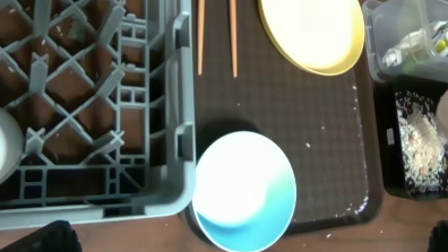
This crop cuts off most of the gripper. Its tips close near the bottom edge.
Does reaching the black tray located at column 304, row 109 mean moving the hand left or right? Right for the black tray located at column 304, row 109.
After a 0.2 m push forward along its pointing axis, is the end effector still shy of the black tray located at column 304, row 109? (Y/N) Y
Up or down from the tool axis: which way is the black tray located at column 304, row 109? Shift down.
